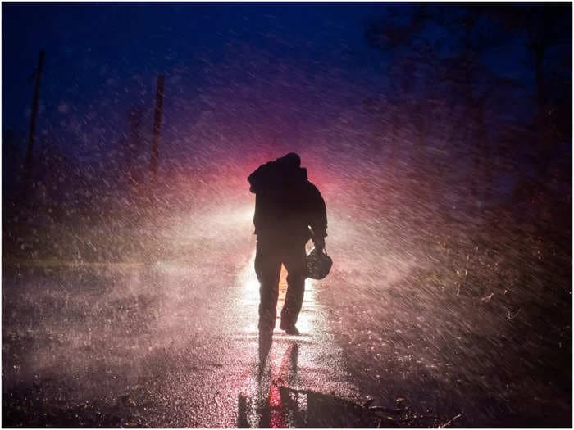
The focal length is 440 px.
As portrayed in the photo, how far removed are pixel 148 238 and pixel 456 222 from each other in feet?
39.7

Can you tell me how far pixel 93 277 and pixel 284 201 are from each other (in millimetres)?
6159

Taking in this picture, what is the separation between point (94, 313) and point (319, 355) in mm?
3073

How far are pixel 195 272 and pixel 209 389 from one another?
7.73 m

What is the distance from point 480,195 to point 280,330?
1591 centimetres

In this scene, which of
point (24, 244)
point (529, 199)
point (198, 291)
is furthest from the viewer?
point (24, 244)

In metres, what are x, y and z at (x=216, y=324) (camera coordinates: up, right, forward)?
(-1.32, -0.85, 5.36)

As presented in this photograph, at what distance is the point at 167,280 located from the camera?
30.3 feet

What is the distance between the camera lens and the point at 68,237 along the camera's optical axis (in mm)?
18172

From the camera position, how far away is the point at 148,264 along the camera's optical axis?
470 inches

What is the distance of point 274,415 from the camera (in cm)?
280

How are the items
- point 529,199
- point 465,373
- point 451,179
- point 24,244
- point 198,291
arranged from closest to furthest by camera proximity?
point 465,373
point 198,291
point 529,199
point 24,244
point 451,179

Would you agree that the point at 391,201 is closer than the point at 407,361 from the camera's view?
No

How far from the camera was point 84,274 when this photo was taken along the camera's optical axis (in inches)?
364

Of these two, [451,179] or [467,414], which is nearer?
[467,414]

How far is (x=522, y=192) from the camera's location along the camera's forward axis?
1484 cm

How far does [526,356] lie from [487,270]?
12.4 ft

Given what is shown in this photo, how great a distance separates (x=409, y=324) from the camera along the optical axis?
584 cm

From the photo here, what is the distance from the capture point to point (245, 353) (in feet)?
13.6

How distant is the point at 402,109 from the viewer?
25.0 meters

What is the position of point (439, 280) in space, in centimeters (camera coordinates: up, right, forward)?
(-135, 315, 915)

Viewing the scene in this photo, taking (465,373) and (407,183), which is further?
(407,183)

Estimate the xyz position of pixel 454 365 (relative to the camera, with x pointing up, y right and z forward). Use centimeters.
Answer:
(-139, 155, 411)
